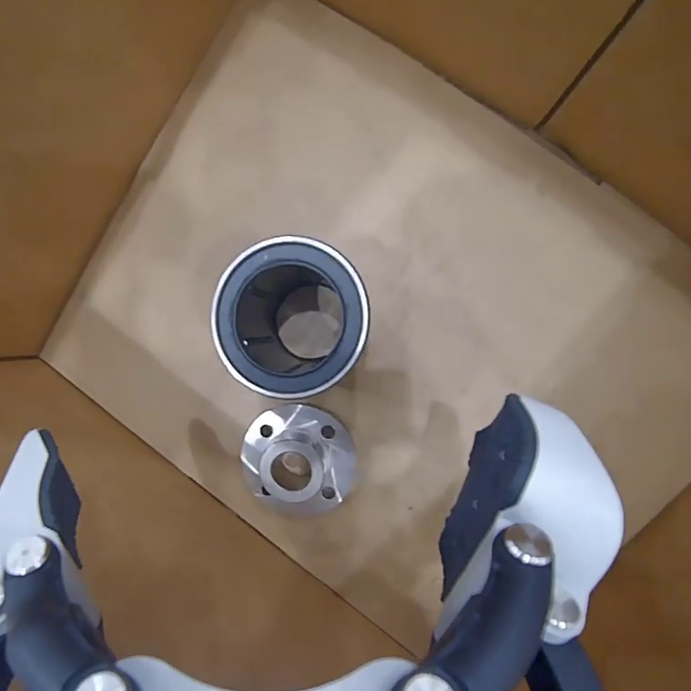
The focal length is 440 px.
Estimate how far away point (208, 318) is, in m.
0.21
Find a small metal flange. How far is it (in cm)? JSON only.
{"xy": [296, 452], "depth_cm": 19.3}
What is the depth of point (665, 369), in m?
0.17
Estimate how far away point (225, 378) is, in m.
0.22
